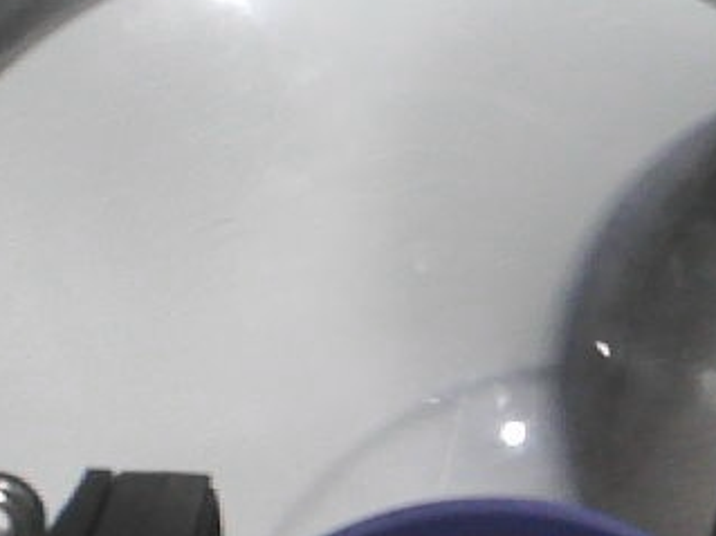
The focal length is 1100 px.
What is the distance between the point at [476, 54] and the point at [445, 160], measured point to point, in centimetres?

Roughly 2.7 centimetres.

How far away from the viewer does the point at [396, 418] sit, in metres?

Estimated at 0.281 metres.

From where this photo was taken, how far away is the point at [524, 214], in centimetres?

27.5 centimetres, roughly.

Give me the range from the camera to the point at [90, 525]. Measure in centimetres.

It's roughly 10.4 centimetres from the lens.

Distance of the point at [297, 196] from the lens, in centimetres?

I'd say 27.7 centimetres.

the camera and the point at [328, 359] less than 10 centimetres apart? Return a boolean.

false

